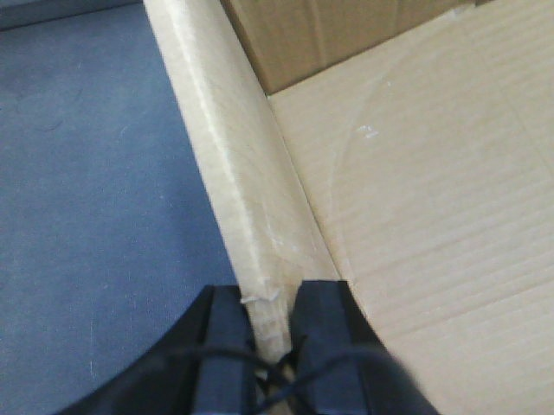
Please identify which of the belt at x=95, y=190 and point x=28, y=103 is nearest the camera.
The nearer one is the belt at x=95, y=190.
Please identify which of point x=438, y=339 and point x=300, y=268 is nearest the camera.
The nearer one is point x=300, y=268.
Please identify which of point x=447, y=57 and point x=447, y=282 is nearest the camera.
The nearer one is point x=447, y=282.
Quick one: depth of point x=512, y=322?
Estimated at 0.251 m.
